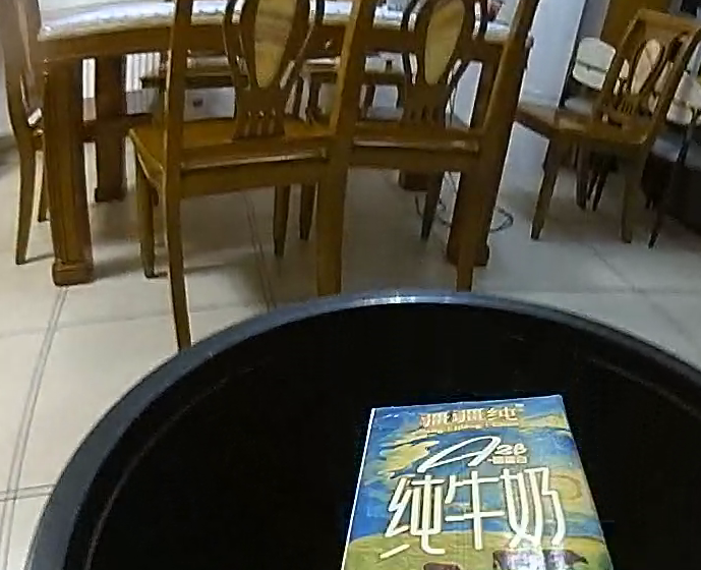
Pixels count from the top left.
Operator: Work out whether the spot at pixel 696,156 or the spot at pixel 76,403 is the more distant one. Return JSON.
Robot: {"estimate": "spot at pixel 696,156"}
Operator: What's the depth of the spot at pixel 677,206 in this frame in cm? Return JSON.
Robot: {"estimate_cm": 279}
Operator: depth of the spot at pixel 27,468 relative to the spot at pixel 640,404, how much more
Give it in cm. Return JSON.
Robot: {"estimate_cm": 91}
